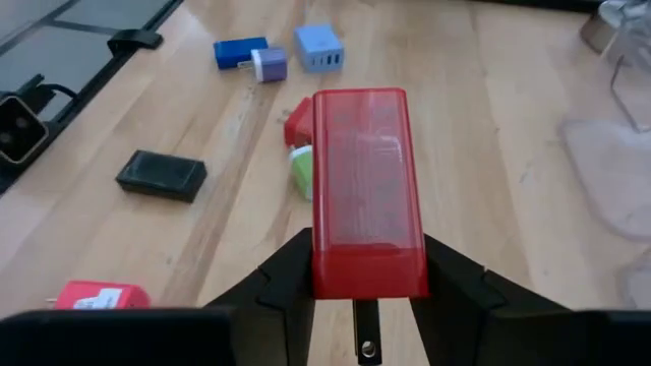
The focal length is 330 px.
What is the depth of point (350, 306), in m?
0.22
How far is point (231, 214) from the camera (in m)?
0.26
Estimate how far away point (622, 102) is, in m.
0.38
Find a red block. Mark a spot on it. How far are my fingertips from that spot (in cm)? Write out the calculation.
Where the fingertips would meet: at (359, 239), depth: about 10.9 cm
Red block: at (367, 193), depth: about 7.8 cm
Ahead = object depth - fingertip depth = 7.8 - 10.9 = -3.1 cm
Right of the fingertips: about -0.1 cm
Down from the fingertips: about -1.6 cm
Straight-line distance = sqrt(ahead^2 + right^2 + down^2) = sqrt((-3.1)^2 + (-0.1)^2 + (-1.6)^2) = 3.5 cm
